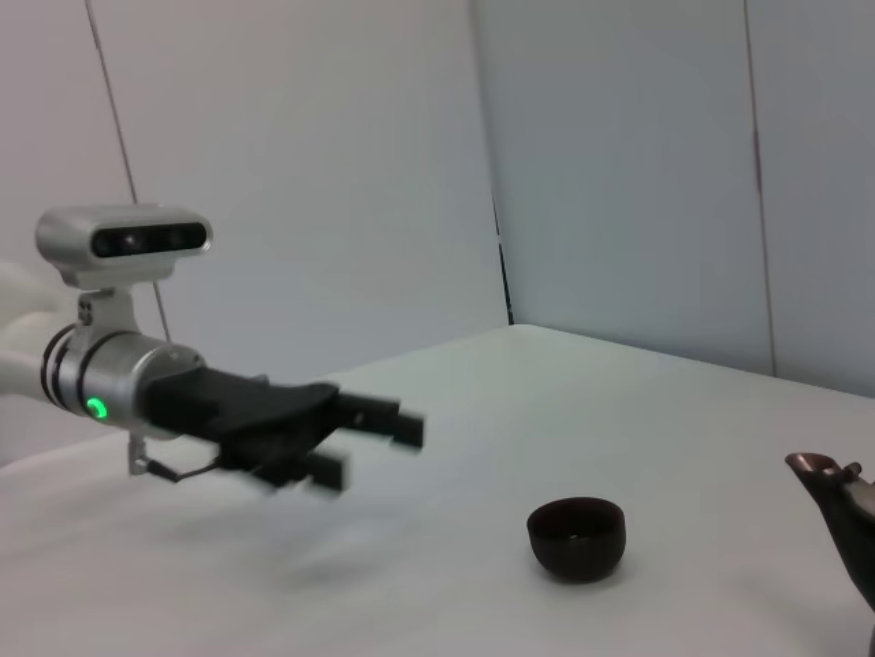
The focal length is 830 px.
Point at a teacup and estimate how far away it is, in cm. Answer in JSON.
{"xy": [577, 535], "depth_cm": 45.7}
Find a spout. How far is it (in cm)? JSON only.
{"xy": [827, 479], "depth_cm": 29.2}
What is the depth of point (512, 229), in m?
0.993
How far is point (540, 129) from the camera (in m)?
0.894
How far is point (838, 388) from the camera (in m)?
0.652
